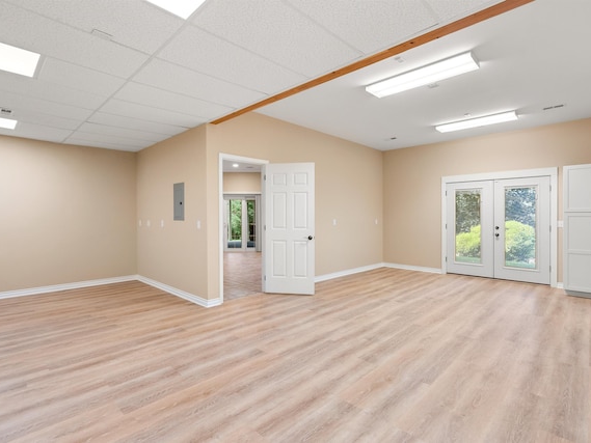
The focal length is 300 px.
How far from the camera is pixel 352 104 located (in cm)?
444

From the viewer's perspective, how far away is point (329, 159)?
6270mm

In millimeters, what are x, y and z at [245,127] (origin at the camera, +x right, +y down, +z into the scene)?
(-792, -1518, 4877)

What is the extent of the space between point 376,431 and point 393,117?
453cm

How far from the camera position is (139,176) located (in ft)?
21.3

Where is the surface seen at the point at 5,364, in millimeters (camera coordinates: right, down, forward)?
(-2636, 1306, 2854)

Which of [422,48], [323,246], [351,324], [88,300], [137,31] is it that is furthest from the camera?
[323,246]

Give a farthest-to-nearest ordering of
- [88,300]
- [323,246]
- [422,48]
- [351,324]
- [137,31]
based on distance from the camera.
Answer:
[323,246], [88,300], [351,324], [422,48], [137,31]

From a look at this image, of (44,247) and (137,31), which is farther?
(44,247)

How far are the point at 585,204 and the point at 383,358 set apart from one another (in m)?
4.40

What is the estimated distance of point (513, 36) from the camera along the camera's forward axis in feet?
8.91

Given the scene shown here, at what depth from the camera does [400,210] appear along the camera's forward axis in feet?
24.2

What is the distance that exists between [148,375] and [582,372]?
366 centimetres

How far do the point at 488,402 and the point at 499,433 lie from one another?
333 millimetres

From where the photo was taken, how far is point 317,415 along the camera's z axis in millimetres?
2020

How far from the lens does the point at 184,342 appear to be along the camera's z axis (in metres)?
3.23

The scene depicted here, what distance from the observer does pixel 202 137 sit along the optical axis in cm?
456

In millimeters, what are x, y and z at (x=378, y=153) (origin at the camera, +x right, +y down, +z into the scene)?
(2116, -1738, 7570)

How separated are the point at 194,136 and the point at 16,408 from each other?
12.1ft

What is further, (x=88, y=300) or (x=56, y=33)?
(x=88, y=300)

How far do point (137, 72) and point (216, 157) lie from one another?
5.92ft

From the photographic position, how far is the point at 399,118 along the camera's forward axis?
16.6 feet

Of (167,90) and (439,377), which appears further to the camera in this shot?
(167,90)
